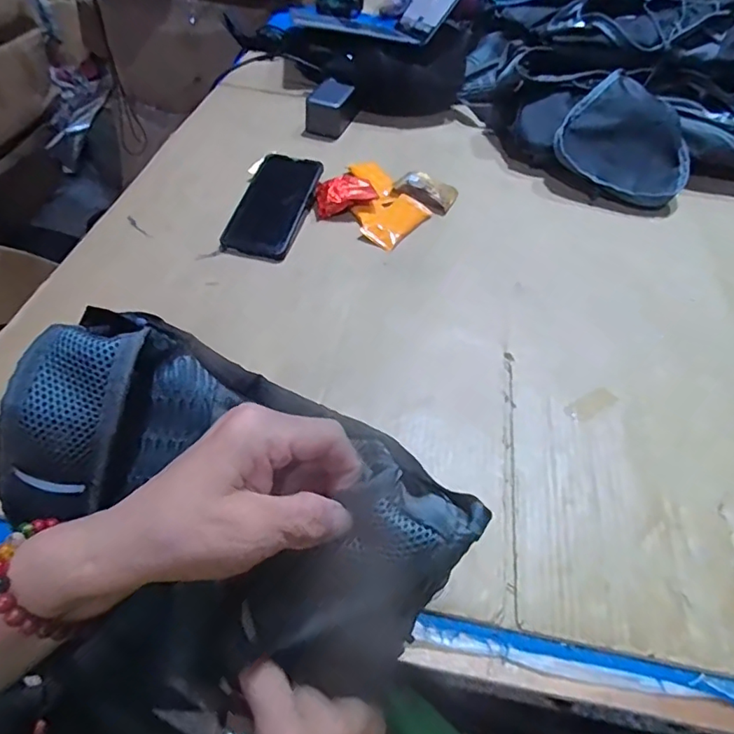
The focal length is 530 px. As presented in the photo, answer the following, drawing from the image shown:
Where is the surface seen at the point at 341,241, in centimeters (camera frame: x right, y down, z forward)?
(-3.1, -15.0, 63.1)

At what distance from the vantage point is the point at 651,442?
0.465 m

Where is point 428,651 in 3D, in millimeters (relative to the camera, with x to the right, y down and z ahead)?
(39, 185, 357)

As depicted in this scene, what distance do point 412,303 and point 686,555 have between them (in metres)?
0.321

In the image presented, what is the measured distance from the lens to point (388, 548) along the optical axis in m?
0.242

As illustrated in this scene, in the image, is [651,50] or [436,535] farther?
[651,50]

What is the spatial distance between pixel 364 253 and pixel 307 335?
0.146 m

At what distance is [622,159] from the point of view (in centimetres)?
70.7

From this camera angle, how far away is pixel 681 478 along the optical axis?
17.46 inches

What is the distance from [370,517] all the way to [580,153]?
25.63 inches

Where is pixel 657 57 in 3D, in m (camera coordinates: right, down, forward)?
(0.420, -0.449, 0.772)

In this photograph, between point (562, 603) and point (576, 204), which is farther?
point (576, 204)

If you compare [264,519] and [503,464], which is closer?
[264,519]

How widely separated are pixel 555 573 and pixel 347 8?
1172 millimetres

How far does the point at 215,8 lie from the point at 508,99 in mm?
870

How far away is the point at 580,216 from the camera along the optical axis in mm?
689

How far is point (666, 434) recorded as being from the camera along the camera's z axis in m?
0.472

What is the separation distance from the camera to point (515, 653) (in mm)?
357

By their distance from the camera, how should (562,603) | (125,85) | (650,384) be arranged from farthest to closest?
(125,85) → (650,384) → (562,603)

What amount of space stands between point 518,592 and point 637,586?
0.085m

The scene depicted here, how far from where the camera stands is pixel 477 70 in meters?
0.885

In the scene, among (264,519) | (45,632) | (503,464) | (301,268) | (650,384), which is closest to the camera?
(264,519)

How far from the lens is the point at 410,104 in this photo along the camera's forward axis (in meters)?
0.875
